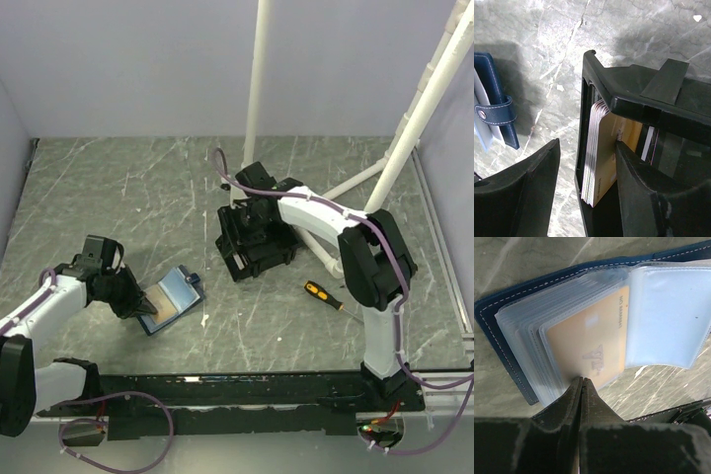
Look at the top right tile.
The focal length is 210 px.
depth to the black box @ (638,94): 87 mm
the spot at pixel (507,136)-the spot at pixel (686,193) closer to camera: the spot at pixel (686,193)
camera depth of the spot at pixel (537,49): 191 mm
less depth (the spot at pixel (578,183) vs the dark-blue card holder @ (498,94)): the spot at pixel (578,183)
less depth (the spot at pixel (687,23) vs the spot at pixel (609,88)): the spot at pixel (609,88)
